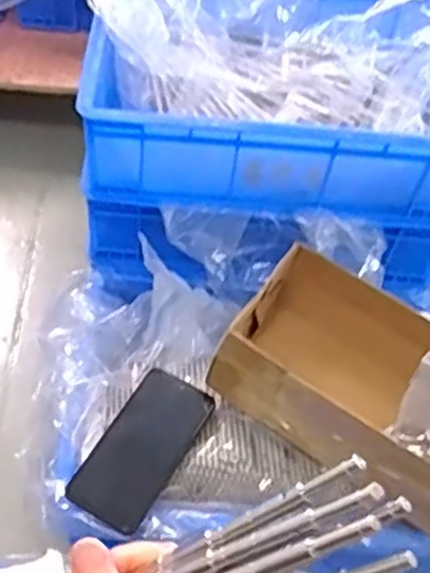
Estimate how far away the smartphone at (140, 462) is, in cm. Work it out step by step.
Edge pixels: (189, 383), (94, 519)
True size across the line of sight ~ 16.2 cm
Size in the image = sqrt((189 - 94)**2 + (519 - 383)**2) = 166 px
Focal length ~ 770 px
Distance = focal length * true size / size in the image = 770 * 16.2 / 166 = 75.1 cm
